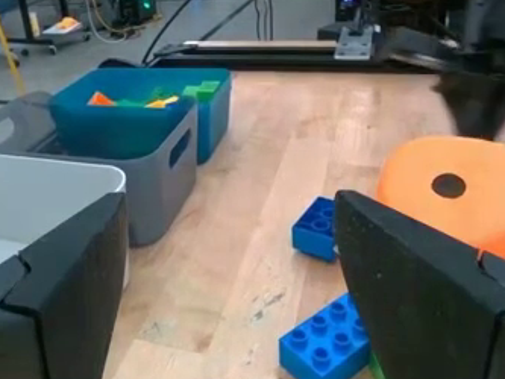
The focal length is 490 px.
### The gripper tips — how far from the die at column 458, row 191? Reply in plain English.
Something like 21.0 cm.

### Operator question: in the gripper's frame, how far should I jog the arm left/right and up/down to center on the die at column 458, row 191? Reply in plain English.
Move the gripper 14.0 cm right and 7.1 cm down.

